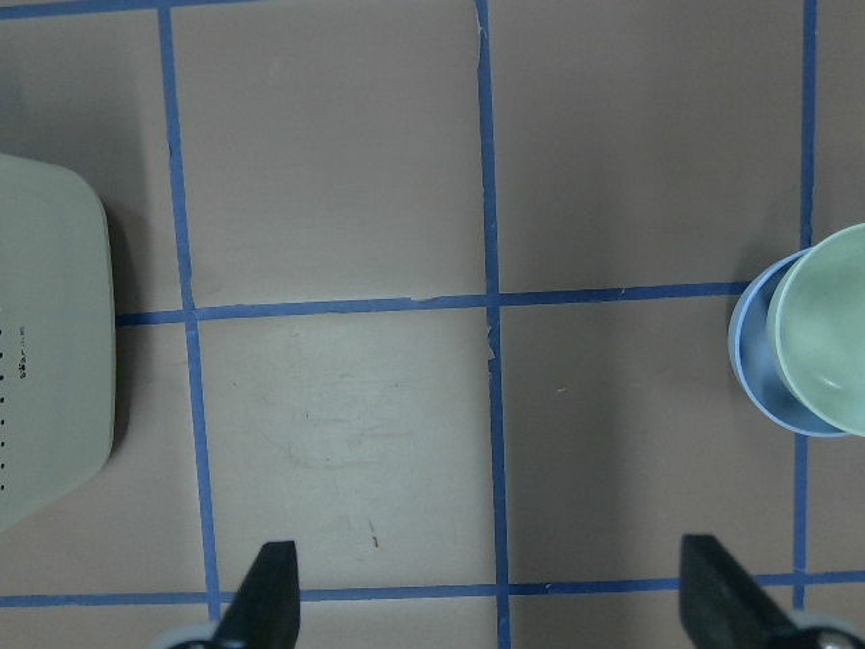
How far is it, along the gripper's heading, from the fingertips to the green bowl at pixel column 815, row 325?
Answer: The green bowl at pixel column 815, row 325: 12.6 in.
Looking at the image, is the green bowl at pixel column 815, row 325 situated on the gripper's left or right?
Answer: That's right.
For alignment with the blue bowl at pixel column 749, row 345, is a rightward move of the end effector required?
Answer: Yes.
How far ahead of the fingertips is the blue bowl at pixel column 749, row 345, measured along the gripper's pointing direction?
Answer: The blue bowl at pixel column 749, row 345 is 11.3 in ahead.
